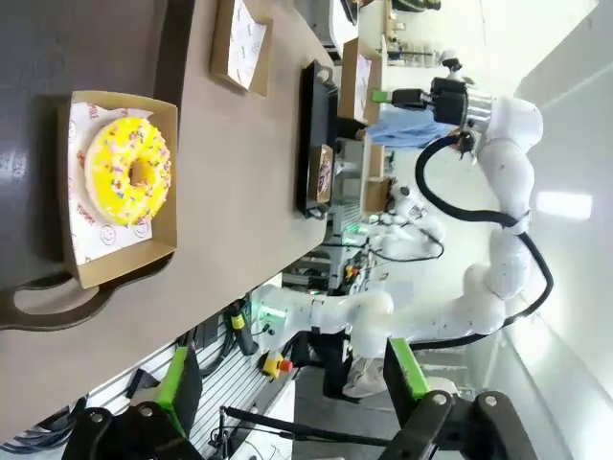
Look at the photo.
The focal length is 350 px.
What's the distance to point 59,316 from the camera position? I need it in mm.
approximately 206 millimeters
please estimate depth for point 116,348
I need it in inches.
approximately 11.9 inches
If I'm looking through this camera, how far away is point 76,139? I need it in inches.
approximately 8.8 inches
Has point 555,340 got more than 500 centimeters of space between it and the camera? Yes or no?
no
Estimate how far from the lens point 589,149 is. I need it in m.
approximately 2.166 meters
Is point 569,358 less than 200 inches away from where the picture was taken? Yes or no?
yes
